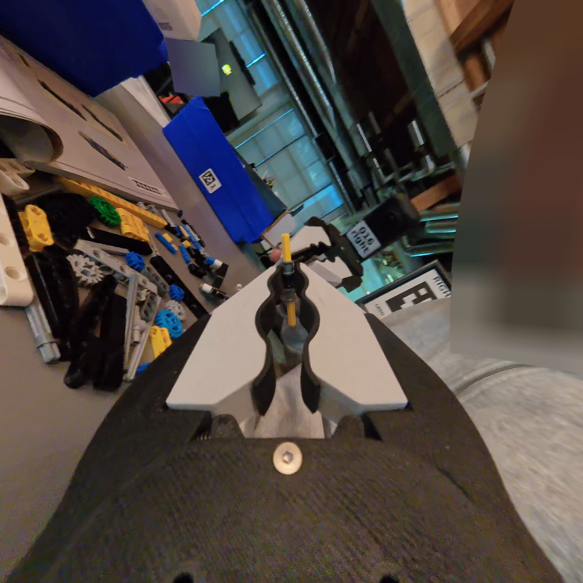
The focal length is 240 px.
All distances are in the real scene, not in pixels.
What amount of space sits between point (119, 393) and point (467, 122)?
3151 millimetres

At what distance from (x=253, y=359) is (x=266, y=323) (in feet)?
0.08

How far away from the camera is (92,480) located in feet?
0.16

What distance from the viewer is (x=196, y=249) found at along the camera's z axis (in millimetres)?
287

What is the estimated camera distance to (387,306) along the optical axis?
84.6 centimetres

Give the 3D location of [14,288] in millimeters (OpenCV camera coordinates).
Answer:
(-103, -1, 91)

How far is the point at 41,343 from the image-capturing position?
93mm

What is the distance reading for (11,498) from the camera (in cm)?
6.8

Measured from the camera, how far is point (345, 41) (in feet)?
12.06

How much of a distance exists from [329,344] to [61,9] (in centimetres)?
31.3

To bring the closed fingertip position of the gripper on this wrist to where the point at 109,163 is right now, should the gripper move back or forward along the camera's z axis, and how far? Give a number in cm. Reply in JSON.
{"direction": "forward", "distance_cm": 6.0}

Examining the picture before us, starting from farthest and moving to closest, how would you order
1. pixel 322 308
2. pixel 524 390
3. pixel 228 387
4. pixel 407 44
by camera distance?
pixel 407 44
pixel 524 390
pixel 322 308
pixel 228 387

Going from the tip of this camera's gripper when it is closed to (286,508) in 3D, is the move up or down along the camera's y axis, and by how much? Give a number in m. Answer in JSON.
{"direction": "down", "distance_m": 0.053}

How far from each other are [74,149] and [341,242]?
24.8 centimetres

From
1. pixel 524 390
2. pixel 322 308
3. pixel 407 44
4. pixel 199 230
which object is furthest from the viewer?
pixel 407 44

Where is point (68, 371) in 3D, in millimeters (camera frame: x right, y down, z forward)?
(-90, 32, 98)

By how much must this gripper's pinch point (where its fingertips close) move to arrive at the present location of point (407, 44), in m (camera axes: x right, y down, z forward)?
(1.033, -2.194, 2.035)

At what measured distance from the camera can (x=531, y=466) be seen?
159mm

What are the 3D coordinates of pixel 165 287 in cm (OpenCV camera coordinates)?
(-9.6, -0.3, 18.6)

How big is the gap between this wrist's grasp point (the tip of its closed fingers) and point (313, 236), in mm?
94

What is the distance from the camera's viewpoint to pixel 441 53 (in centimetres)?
213.1

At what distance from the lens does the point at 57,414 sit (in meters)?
0.09

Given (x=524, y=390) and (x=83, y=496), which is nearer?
(x=83, y=496)

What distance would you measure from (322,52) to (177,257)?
514.6cm

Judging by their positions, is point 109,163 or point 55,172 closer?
point 55,172

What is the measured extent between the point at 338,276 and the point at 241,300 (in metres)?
0.14
